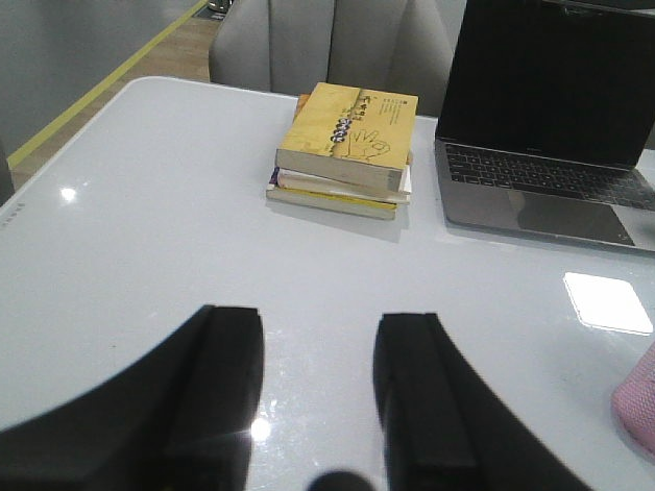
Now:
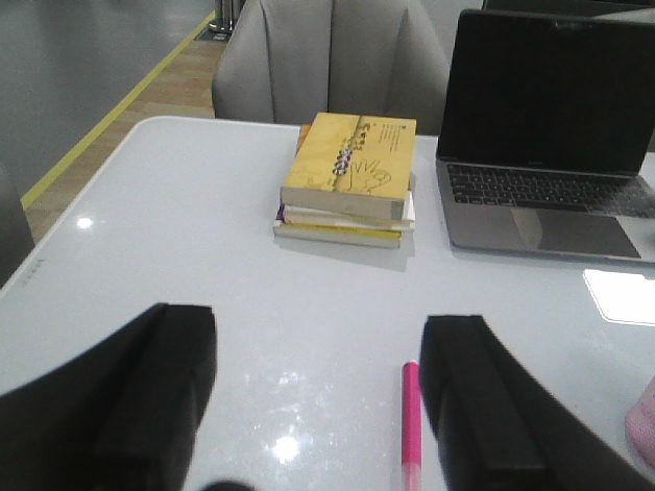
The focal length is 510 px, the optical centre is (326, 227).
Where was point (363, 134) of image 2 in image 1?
[363, 106]
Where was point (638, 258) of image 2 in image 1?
[632, 245]
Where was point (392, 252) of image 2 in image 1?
[386, 223]
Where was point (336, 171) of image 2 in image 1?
[334, 138]
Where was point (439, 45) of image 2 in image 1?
[444, 31]
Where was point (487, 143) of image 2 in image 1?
[487, 125]
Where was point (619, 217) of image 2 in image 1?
[614, 206]
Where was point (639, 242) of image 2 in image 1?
[634, 231]
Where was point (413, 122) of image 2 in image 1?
[415, 98]
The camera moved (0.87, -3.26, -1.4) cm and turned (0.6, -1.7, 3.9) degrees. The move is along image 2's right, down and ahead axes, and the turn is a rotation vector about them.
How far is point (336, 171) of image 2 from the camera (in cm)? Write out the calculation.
Same point in image 1: (334, 138)
Lens distortion: small
Corrected for the turn = (334, 138) rotated by (-0.6, 1.7, -3.9) degrees = (343, 143)
Shift in y = 143 - 171 = -28 px
Pixels from centre = 143 - 227 = -84 px
Depth = (focal length × move down - pixels from centre × move ahead) / shift = (510 × (-3.26) - (-84) × (-1.4)) / (-28) = (-1662.6 - 117.6) / (-28) = -1780.2 / (-28) = 63.6 cm
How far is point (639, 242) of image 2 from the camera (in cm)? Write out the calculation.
Same point in image 1: (634, 231)
Lens distortion: small
Corrected for the turn = (634, 231) rotated by (-0.6, 1.7, -3.9) degrees = (655, 215)
Shift in y = 215 - 242 = -27 px
Pixels from centre = 215 - 227 = -12 px
Depth = (focal length × move down - pixels from centre × move ahead) / shift = (510 × (-3.26) - (-12) × (-1.4)) / (-27) = (-1662.6 - 16.8) / (-27) = -1679.4 / (-27) = 62.2 cm
